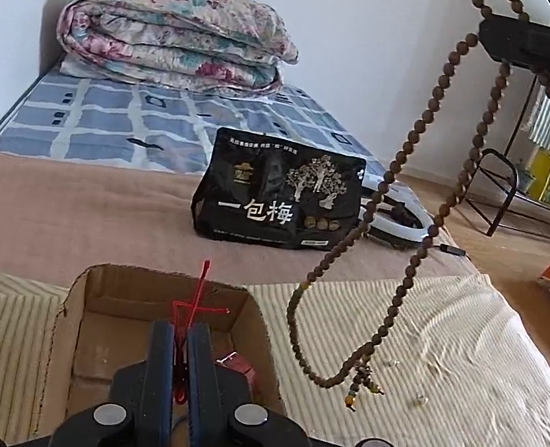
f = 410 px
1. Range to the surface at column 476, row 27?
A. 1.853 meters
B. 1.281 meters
A.
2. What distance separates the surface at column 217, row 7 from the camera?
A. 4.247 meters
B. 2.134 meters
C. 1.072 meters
C.
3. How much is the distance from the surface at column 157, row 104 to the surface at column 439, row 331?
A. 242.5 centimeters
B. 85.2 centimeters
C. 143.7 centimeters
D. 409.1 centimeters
B.
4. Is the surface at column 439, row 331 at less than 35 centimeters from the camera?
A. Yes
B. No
B.
